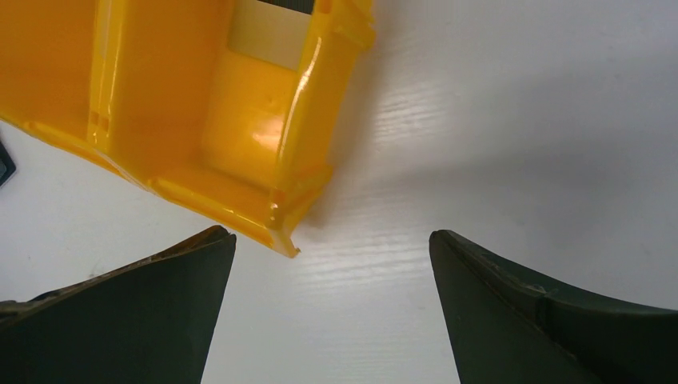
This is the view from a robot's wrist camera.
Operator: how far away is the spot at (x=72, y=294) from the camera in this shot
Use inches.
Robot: It's 2.8 in away.
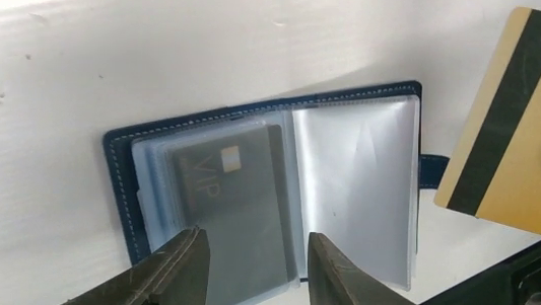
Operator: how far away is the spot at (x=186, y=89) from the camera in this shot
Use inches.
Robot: It's 7.7 in away.
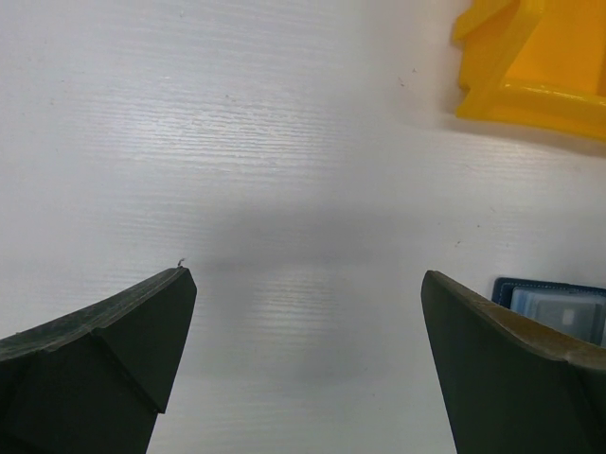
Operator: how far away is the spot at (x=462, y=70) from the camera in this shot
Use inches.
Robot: It's 9.7 in away.
